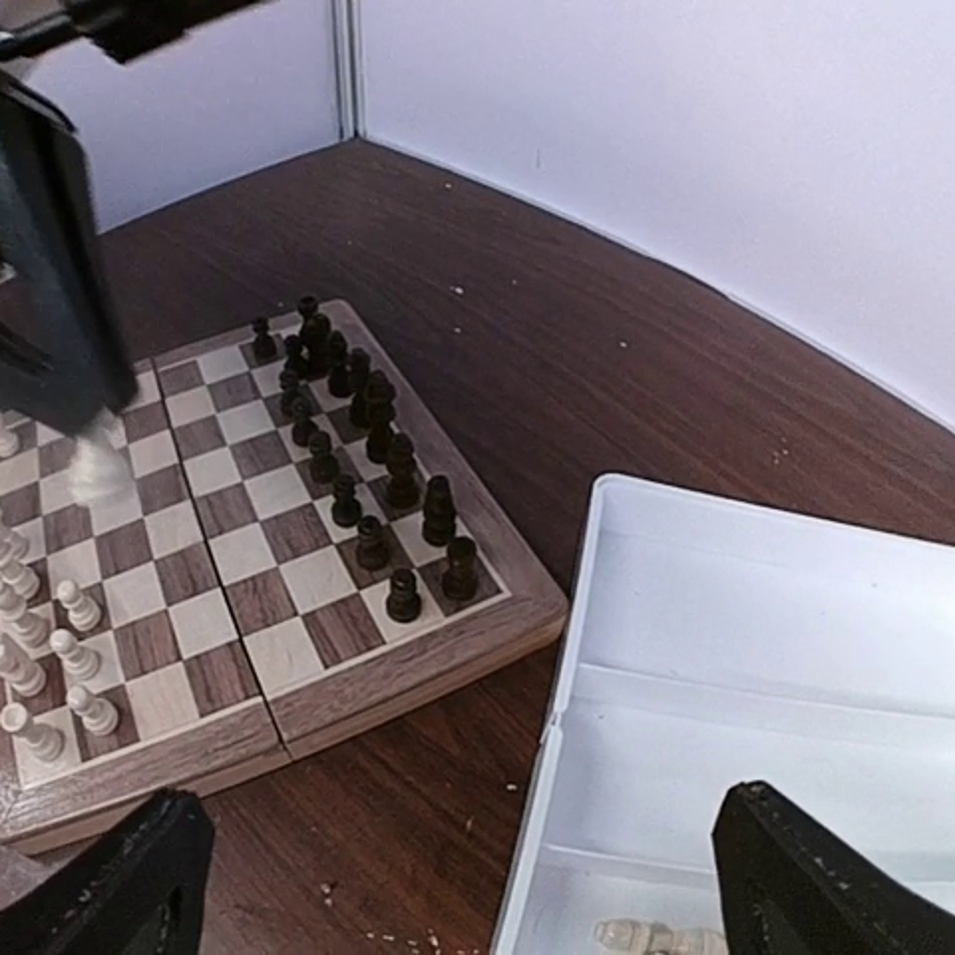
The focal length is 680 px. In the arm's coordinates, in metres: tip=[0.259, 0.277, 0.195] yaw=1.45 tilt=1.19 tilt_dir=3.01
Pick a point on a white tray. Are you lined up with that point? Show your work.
White tray: pixel (856, 667)
Where the gripper would land if lowered straight down: (456, 939)
Offset right in the picture ≈ 0.211 m
Offset up in the picture ≈ 0.111 m
Picture right, in the arm's axes = (cos(yaw), sin(yaw)) = (cos(1.45), sin(1.45)) = (0.121, 0.993)
Picture up, in the arm's axes = (-sin(yaw), cos(yaw)) = (-0.993, 0.121)
Move = offset right × picture right + offset up × picture up = 0.211 × (0.121, 0.993) + 0.111 × (-0.993, 0.121) = (-0.085, 0.223) m
Target = tip + move = (0.259, 0.277) + (-0.085, 0.223) = (0.174, 0.500) m
Length of the move = √((-0.085)² + 0.223²) = 0.239 m
Lined up (within 0.02 m)? 0.239 ≥ 0.02, so no
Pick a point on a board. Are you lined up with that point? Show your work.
Board: pixel (247, 641)
Where the gripper would land if lowered straight down: (456, 939)
Offset right in the picture ≈ -0.092 m
Offset up in the picture ≈ 0.123 m
Picture right, in the arm's axes = (cos(yaw), sin(yaw)) = (cos(1.45), sin(1.45)) = (0.121, 0.993)
Picture up, in the arm's axes = (-sin(yaw), cos(yaw)) = (-0.993, 0.121)
Move = offset right × picture right + offset up × picture up = -0.092 × (0.121, 0.993) + 0.123 × (-0.993, 0.121) = (-0.133, -0.076) m
Target = tip + move = (0.259, 0.277) + (-0.133, -0.076) = (0.126, 0.201) m
Length of the move = √((-0.133)² + (-0.076)²) = 0.153 m
Lined up (within 0.02 m)? 0.153 ≥ 0.02, so no
